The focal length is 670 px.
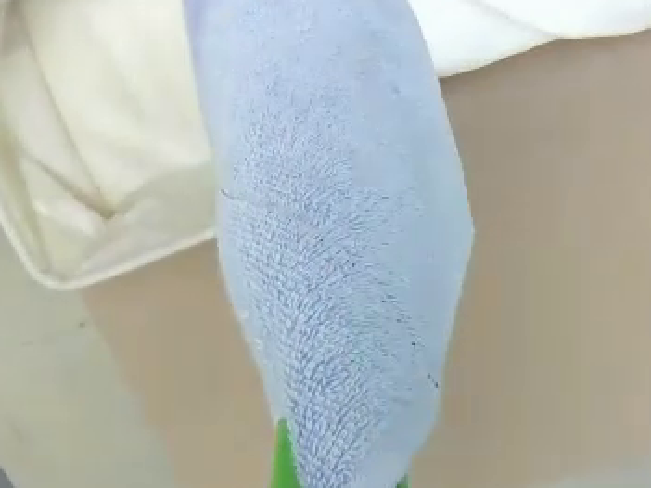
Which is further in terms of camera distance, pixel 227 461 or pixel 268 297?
pixel 227 461

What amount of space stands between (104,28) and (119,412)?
54.04 inches

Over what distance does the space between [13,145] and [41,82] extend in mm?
58

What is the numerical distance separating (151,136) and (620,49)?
367 mm

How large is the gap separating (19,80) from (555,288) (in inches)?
18.23

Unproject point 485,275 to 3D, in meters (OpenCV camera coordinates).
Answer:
(0.131, 0.025, 0.540)

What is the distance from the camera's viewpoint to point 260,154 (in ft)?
0.491

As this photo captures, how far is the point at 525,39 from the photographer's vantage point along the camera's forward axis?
41.4 cm

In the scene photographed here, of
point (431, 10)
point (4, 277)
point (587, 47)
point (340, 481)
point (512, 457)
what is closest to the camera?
point (340, 481)

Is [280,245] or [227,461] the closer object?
[280,245]

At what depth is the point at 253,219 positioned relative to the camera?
0.477ft

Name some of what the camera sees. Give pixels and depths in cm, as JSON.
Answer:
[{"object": "towel", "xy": [332, 221], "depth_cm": 14.1}]

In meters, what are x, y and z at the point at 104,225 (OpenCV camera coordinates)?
(-0.163, -0.015, 0.481)

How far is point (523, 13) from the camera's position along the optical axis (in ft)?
1.303

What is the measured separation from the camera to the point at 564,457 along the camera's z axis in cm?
60.3

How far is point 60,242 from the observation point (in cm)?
45.6

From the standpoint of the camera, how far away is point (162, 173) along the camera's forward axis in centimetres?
51.1

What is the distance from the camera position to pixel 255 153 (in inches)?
5.91
